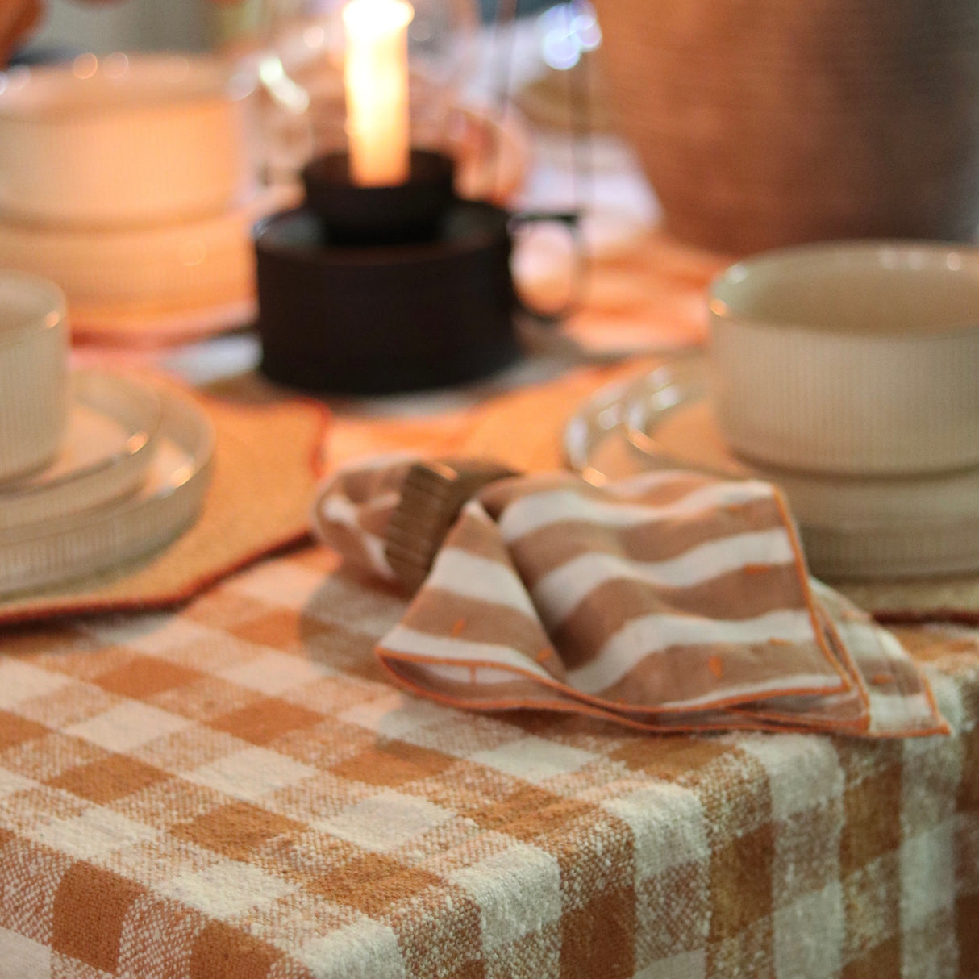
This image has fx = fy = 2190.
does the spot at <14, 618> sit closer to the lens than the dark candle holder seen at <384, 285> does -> Yes.
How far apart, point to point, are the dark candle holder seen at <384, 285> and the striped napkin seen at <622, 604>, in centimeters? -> 29.3
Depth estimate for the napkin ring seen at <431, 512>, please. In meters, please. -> 0.742
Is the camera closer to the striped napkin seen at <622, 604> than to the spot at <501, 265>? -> Yes.
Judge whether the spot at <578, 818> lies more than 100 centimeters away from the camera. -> No.
